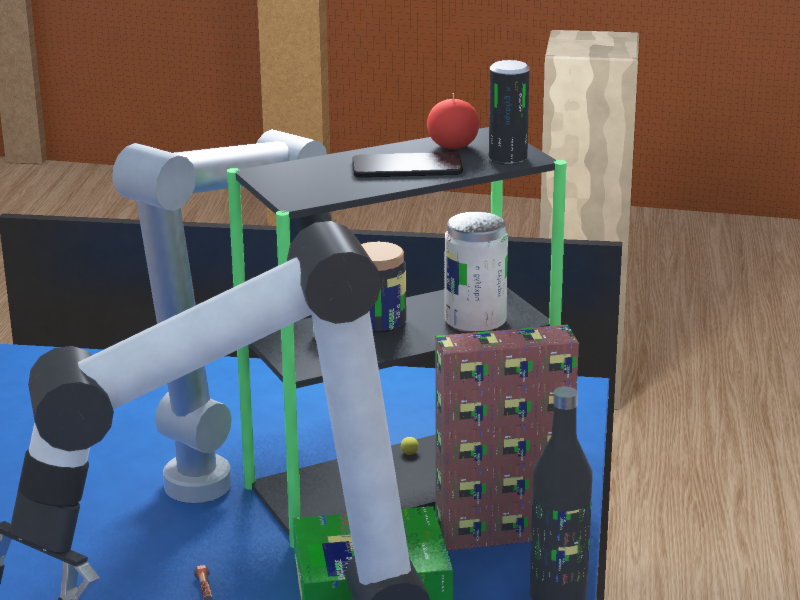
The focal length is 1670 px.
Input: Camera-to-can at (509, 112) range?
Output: 7.3 ft.
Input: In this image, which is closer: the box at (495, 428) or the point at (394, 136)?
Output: The box at (495, 428).
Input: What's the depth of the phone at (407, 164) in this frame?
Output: 7.4 ft.
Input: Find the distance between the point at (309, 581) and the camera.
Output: 7.0 ft.
